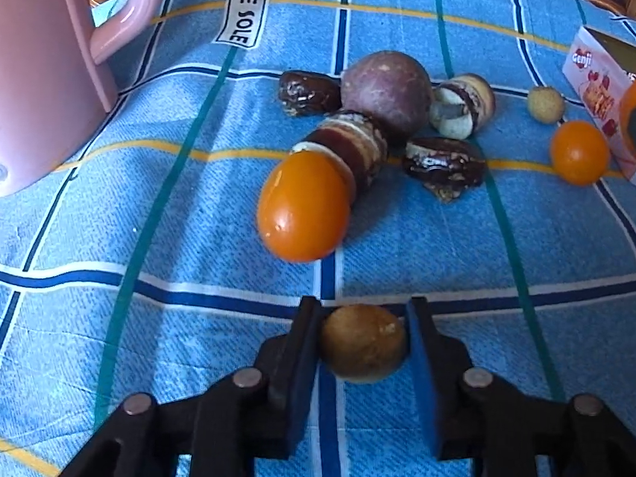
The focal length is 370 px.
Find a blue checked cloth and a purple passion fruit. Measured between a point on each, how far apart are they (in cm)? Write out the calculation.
Blue checked cloth: pixel (72, 316), depth ≈ 10.5 cm
Purple passion fruit: pixel (387, 93), depth ≈ 15.9 cm
Difference across the image ≈ 15.3 cm
Depth difference = 15.9 − 10.5 = 5.4 cm
Total distance = √(difference across the image² + depth difference²) = √(15.3² + 5.4²) = 16.2 cm
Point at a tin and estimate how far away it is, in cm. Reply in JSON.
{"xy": [594, 69], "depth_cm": 22.6}
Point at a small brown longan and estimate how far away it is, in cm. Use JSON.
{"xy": [365, 350], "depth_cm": 10.0}
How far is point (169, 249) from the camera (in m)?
0.135
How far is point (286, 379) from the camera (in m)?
0.076
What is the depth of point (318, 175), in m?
0.132
